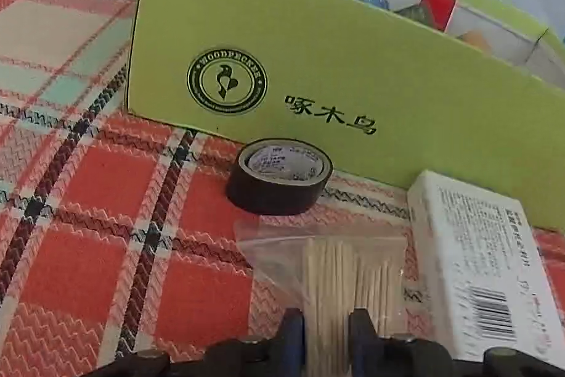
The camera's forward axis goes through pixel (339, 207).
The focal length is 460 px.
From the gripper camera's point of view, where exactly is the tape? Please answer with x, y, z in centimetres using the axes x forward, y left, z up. (19.1, 2.0, 1.4)
